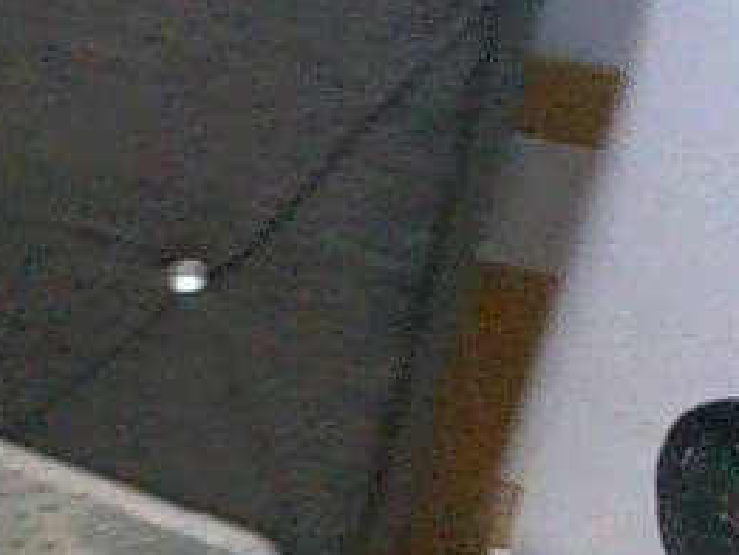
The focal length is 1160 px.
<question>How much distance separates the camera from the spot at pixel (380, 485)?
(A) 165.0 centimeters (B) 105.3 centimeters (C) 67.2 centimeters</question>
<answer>C</answer>
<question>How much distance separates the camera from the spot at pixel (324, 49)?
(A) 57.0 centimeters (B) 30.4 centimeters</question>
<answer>A</answer>
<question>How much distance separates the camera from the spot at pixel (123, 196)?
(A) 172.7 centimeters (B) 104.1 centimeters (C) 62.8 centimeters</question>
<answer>C</answer>
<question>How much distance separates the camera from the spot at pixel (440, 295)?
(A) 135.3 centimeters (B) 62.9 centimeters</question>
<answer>B</answer>
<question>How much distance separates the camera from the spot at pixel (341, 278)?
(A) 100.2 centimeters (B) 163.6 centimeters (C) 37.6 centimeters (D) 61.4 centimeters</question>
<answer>D</answer>
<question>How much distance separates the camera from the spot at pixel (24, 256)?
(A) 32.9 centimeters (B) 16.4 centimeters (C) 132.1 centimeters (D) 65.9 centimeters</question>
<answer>D</answer>
